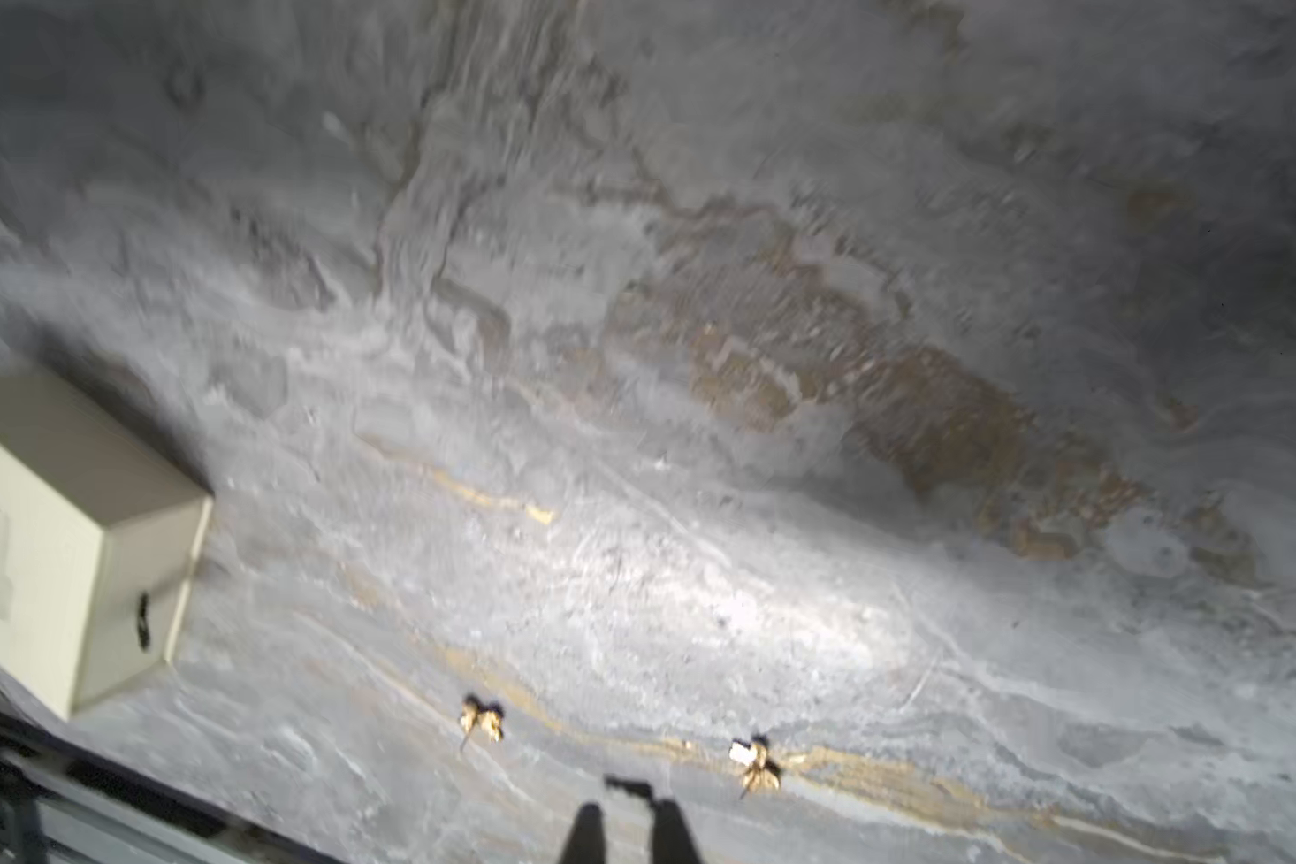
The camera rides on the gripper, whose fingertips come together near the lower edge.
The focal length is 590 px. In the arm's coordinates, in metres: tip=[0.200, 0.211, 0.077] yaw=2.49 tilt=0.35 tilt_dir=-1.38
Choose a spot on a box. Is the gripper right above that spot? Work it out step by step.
Box: pixel (56, 527)
Spot straight below the gripper: (708, 632)
Error right in the image ≈ -0.193 m
Error up in the image ≈ 0.020 m
Image right, in the arm's axes = (cos(yaw), sin(yaw)) = (cos(2.49), sin(2.49)) = (-0.795, 0.606)
Image up, in the arm's axes = (-sin(yaw), cos(yaw)) = (-0.606, -0.795)
Move = error right · image right + error up · image up = -0.193 · (-0.795, 0.606) + 0.020 · (-0.606, -0.795) = (0.141, -0.133) m
Target = tip + move = (0.200, 0.211) + (0.141, -0.133) = (0.341, 0.078) m
Length of the move = √(0.141² + (-0.133)²) = 0.194 m
Lined up (within 0.02 m)? 0.194 ≥ 0.02, so no
